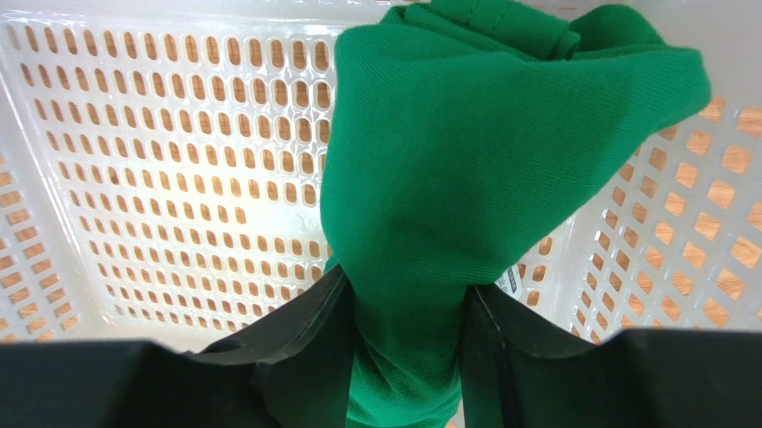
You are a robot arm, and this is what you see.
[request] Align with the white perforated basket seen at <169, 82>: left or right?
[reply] From what I can see, left.
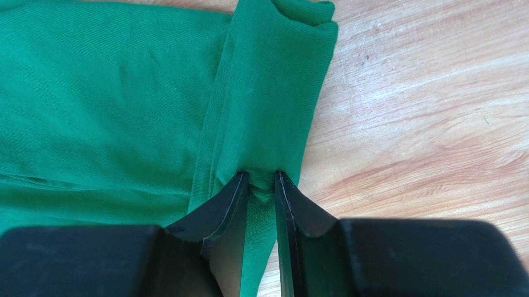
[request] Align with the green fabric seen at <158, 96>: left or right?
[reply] From what I can see, left.
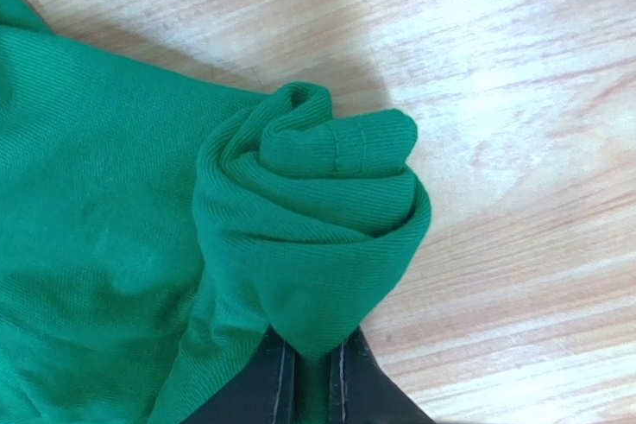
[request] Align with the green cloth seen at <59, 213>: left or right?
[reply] From what I can see, left.
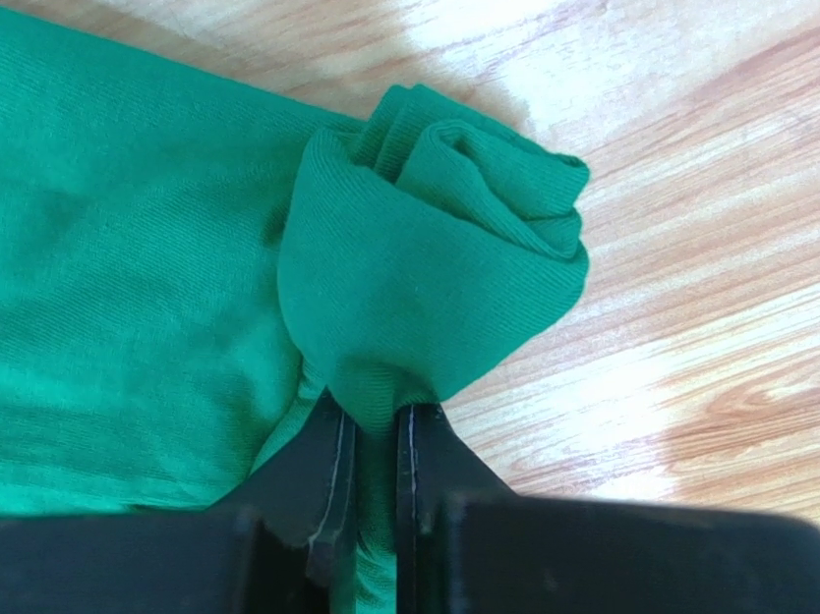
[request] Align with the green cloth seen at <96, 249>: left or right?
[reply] From what I can see, left.
